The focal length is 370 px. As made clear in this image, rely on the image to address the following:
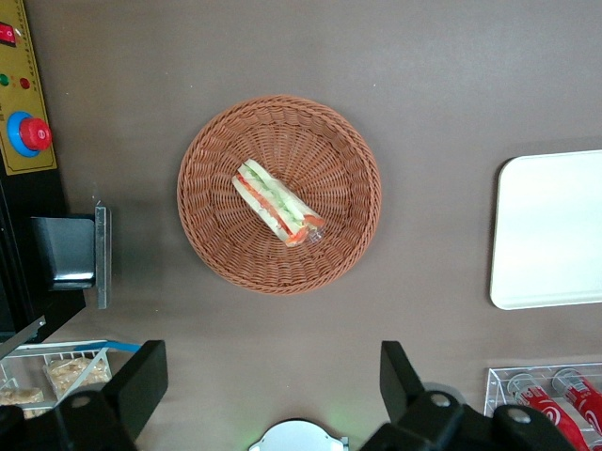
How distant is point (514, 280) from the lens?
24.63 inches

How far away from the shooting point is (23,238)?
0.477 meters

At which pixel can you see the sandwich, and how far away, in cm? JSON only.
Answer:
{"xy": [277, 201], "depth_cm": 48.8}

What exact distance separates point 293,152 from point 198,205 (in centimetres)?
16.5

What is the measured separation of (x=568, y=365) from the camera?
68.1 cm

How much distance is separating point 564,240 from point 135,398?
2.268 feet

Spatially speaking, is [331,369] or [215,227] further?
[331,369]

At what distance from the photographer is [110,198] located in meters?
0.581

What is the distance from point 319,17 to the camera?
0.508 metres

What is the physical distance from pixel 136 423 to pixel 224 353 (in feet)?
1.897

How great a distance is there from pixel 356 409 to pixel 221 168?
1.715 feet

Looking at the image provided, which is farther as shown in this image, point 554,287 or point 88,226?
point 554,287

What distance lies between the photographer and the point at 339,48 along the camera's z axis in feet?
1.704

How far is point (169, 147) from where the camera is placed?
1.832 feet

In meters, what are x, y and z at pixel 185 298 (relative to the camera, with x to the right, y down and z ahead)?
(-0.205, 0.118, 0.635)

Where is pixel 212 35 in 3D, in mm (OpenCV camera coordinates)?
(-129, -277, 513)

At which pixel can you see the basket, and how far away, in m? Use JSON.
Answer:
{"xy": [217, 236], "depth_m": 0.576}

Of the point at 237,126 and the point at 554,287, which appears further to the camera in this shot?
the point at 554,287

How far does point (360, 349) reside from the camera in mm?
669
